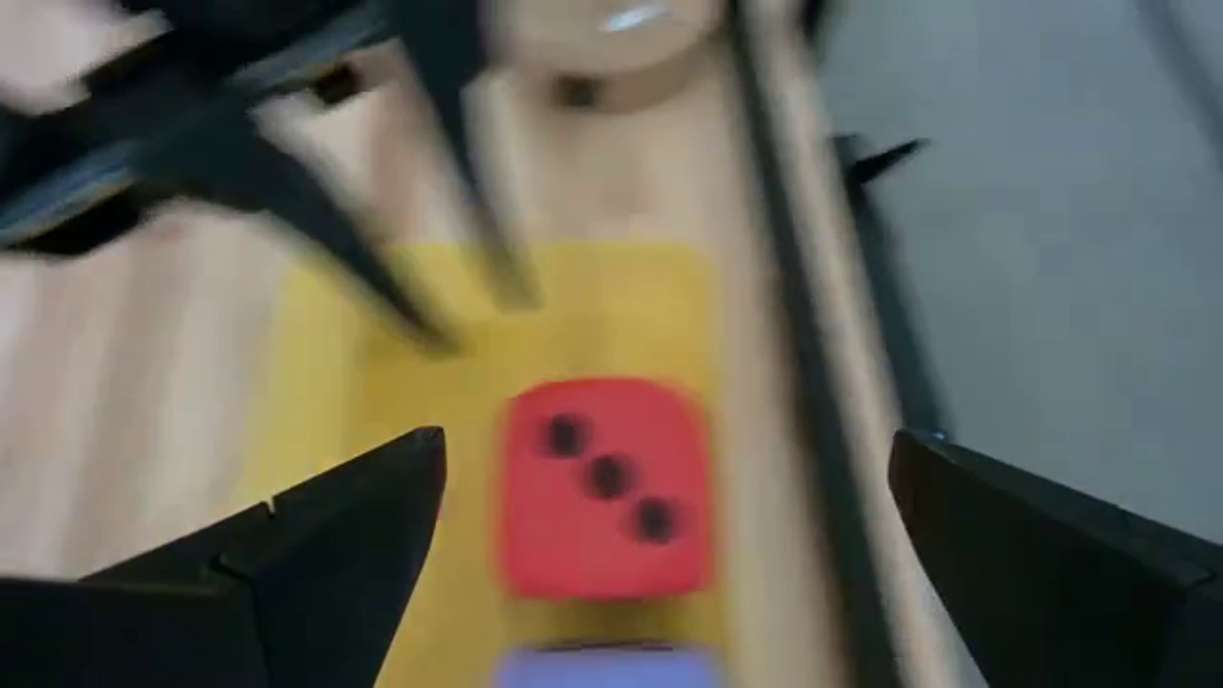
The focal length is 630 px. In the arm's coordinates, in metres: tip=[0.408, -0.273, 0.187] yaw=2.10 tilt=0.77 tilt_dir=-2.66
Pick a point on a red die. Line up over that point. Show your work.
Red die: pixel (604, 486)
Where the gripper would land: (632, 531)
Error right in the image ≈ -0.009 m
Error up in the image ≈ 0.014 m
Image right, in the arm's axes = (cos(yaw), sin(yaw)) = (cos(2.10), sin(2.10)) = (-0.505, 0.863)
Image up, in the arm's axes = (-sin(yaw), cos(yaw)) = (-0.863, -0.505)
Move = error right × image right + error up × image up = -0.009 × (-0.505, 0.863) + 0.014 × (-0.863, -0.505) = (-0.008, -0.015) m
Target = tip + move = (0.408, -0.273) + (-0.008, -0.015) = (0.400, -0.288) m
Length of the move = √((-0.008)² + (-0.015)²) = 0.017 m
Lined up before the move (within 0.02 m)? 0.017 < 0.02, so yes
